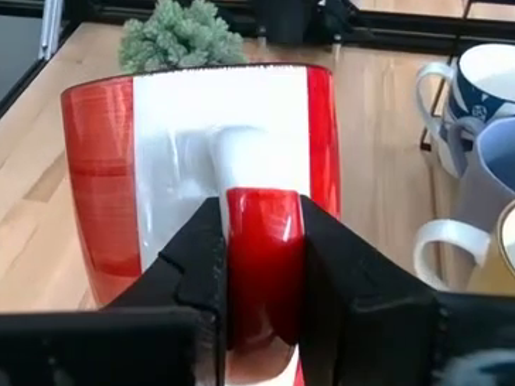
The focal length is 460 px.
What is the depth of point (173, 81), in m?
0.11
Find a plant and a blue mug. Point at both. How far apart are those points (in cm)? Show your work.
Plant: at (183, 38), depth ≈ 48.2 cm
Blue mug: at (507, 81), depth ≈ 36.2 cm
Difference in the image plane ≈ 27.1 cm
Depth difference = 48.2 - 36.2 = 12.0 cm
Distance = √(difference in the image plane² + depth difference²) = √(27.1² + 12.0²) = 29.6 cm
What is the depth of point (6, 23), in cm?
254.9
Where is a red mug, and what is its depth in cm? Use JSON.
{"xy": [187, 136], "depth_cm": 11.2}
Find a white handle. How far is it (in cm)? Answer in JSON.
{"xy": [442, 231], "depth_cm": 27.6}
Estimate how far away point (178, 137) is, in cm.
11.2
